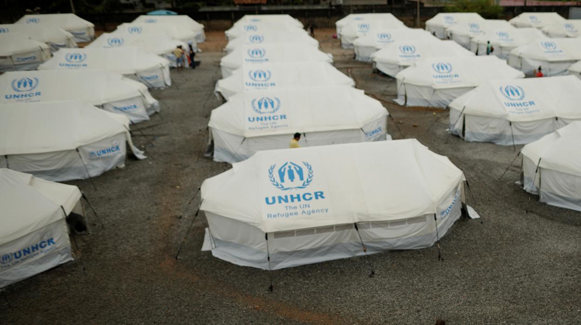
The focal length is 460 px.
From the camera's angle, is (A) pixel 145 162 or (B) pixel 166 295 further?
(A) pixel 145 162

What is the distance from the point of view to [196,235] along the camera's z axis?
40.2ft

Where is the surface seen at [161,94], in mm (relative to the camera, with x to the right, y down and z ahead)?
(-7219, -3785, 25500)

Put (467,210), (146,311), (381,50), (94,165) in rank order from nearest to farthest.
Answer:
1. (146,311)
2. (467,210)
3. (94,165)
4. (381,50)

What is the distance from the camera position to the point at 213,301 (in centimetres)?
990

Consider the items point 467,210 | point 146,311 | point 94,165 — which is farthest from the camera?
point 94,165

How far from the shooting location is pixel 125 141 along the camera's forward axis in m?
16.8

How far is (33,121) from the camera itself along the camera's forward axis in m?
15.8

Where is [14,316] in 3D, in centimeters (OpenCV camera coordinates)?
(-574, 321, 948)

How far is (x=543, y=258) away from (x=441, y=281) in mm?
2773

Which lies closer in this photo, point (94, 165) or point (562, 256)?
point (562, 256)

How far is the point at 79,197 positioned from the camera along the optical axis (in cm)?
1194

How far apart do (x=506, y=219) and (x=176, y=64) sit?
24919mm

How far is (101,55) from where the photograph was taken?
25.3 meters

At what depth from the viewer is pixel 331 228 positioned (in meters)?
10.9

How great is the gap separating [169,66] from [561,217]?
983 inches

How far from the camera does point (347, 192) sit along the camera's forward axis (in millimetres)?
11211

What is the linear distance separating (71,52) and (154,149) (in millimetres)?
11229

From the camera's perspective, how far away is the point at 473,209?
42.9 ft

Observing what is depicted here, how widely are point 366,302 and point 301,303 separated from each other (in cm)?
140

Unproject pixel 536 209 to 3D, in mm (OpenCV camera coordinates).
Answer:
(7076, 1346, 13125)

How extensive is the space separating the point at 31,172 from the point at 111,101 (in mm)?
5713
